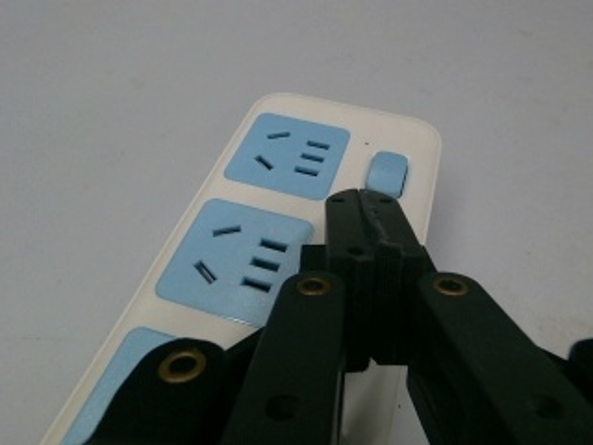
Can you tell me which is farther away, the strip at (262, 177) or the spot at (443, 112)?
The spot at (443, 112)

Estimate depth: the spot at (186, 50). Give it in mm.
224 mm

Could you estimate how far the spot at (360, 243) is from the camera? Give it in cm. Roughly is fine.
8 cm

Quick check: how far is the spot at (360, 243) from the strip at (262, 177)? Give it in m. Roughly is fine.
0.06 m

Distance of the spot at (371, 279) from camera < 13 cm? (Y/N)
Y

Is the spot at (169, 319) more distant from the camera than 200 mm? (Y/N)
N

